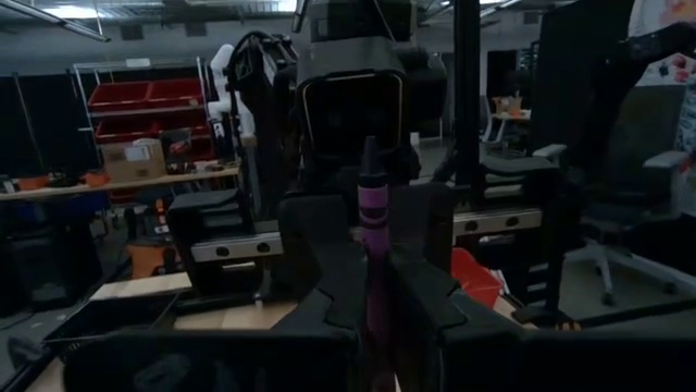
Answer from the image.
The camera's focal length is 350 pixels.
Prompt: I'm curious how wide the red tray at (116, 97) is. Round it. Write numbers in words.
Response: One foot.

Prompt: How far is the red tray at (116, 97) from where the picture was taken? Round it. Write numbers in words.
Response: Eleven feet.

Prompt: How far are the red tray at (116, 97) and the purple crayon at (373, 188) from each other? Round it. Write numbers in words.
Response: Thirteen feet.

